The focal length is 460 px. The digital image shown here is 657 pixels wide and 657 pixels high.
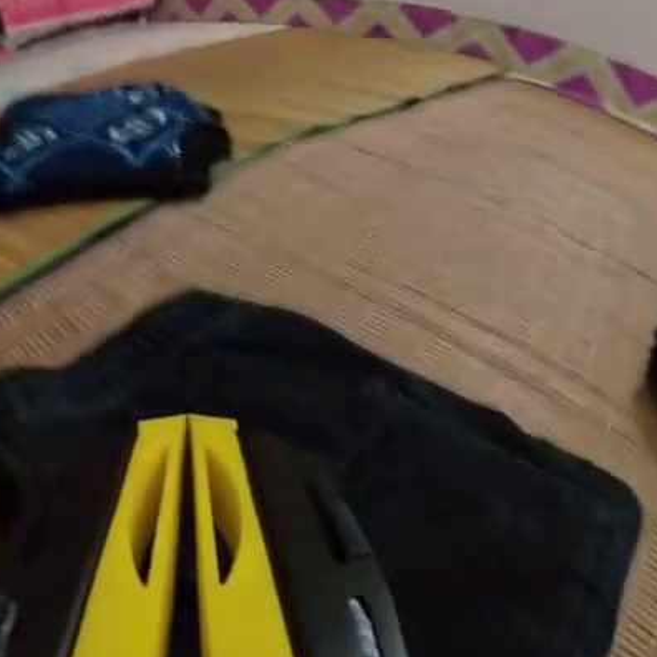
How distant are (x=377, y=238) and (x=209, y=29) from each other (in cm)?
191.9

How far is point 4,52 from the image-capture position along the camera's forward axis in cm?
172.0

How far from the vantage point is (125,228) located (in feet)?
1.586

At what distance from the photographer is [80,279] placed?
409 mm

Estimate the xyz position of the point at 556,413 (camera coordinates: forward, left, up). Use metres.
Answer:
(0.358, -0.184, -0.059)

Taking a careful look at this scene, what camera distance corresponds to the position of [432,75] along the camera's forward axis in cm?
124.8

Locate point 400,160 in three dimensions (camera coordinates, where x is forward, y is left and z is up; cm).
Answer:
(70.1, -11.5, 25.0)

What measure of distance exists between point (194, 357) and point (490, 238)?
382 millimetres

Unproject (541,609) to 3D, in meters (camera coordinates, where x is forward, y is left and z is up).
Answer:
(0.233, -0.134, -0.150)

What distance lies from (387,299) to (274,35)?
1655mm

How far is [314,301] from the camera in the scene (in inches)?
16.47

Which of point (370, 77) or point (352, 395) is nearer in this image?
point (352, 395)

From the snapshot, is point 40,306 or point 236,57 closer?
point 40,306

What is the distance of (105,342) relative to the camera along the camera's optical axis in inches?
13.51

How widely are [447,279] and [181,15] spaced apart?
2.490 m

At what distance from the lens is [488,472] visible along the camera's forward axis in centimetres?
30.1

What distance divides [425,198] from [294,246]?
22.0 cm

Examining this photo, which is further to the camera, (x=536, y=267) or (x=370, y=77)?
(x=370, y=77)

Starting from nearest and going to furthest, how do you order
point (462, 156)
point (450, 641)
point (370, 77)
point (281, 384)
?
point (450, 641), point (281, 384), point (462, 156), point (370, 77)

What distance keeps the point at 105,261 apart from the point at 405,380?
1.014 feet

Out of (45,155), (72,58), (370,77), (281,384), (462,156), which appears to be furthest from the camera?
(72,58)

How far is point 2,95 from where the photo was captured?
1.122m

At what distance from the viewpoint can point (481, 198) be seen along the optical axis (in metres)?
0.638
